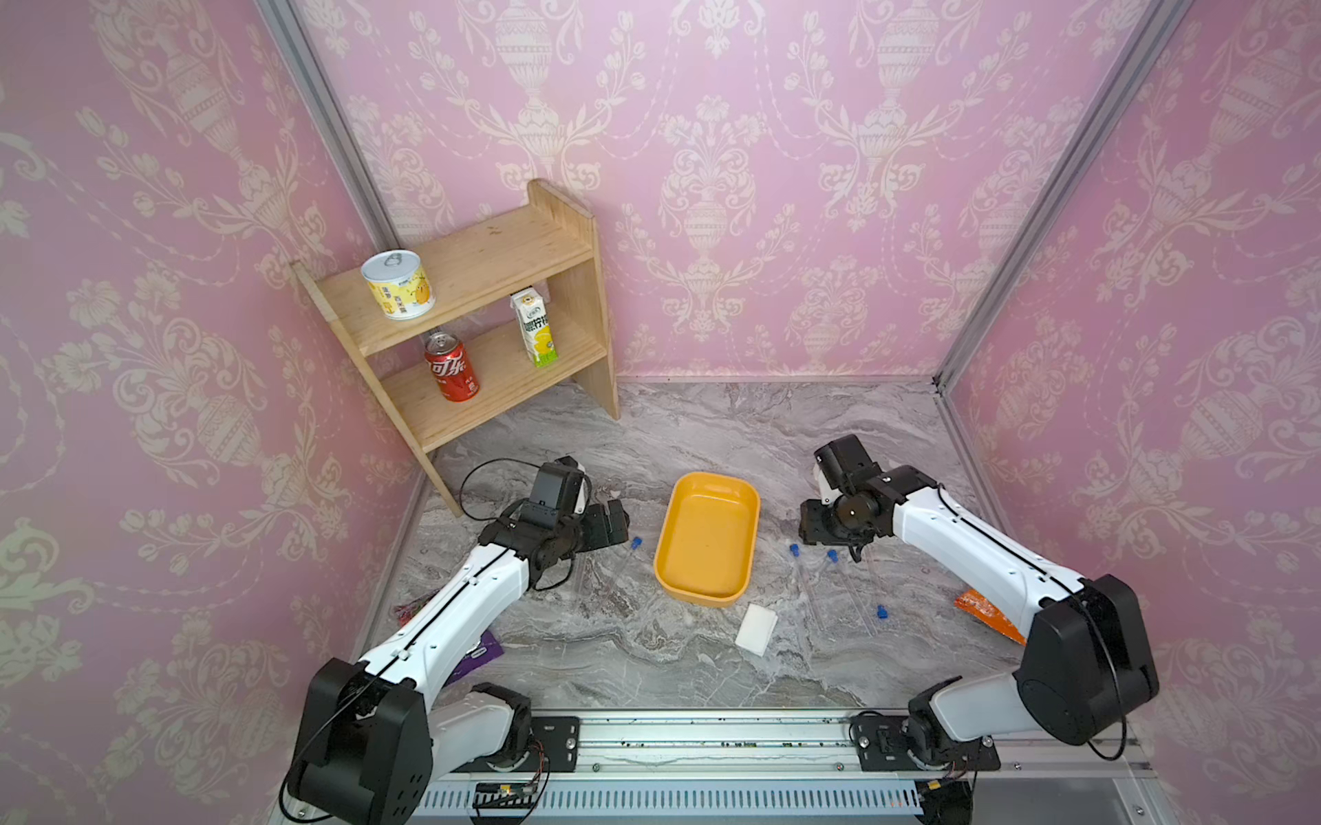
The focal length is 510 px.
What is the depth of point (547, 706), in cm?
79.7
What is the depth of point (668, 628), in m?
0.865
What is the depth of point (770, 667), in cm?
82.5
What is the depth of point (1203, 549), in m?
0.670
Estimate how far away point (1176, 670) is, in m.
0.702
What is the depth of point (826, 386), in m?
1.224
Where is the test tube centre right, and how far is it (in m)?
(794, 549), 0.948 m
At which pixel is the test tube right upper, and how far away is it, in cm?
(832, 554), 94.7 cm
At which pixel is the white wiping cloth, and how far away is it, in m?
(758, 625), 0.863 m
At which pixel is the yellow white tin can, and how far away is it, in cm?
(398, 280), 67.5 cm
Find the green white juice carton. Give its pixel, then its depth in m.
(529, 306), 0.865 m
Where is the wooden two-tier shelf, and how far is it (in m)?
(447, 330), 1.156 m
